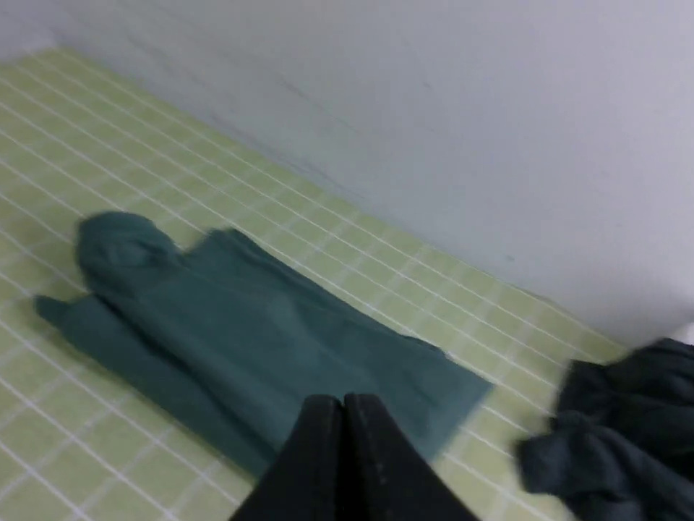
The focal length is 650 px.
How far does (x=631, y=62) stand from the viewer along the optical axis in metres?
0.597

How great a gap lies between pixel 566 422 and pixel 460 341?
0.137 meters

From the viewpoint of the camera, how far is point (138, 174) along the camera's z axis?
2.724 ft

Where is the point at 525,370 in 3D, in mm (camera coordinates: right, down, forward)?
(184, 113, 681)

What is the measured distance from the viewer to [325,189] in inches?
34.17

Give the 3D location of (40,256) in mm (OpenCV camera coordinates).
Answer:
(-317, -4, 672)

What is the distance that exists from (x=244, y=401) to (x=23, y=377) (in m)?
0.196

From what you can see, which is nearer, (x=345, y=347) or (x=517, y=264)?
(x=345, y=347)

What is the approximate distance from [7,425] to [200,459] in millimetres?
153

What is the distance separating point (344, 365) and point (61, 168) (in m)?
0.461

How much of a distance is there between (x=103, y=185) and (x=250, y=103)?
218 millimetres

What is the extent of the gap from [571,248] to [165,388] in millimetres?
453

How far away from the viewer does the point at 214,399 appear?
1.700ft

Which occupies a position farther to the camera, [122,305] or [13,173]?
[13,173]

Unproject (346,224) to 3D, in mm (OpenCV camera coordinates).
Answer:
(-1, -45, 830)

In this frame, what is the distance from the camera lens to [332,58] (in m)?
0.766

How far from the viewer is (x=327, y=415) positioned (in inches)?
4.07

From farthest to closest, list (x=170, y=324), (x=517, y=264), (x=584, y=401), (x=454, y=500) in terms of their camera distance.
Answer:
(x=517, y=264) > (x=584, y=401) > (x=170, y=324) > (x=454, y=500)

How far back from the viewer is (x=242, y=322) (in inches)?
22.94

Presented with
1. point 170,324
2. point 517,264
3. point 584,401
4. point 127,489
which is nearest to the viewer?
point 127,489

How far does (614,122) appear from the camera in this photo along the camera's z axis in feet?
2.077

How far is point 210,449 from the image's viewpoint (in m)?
0.522
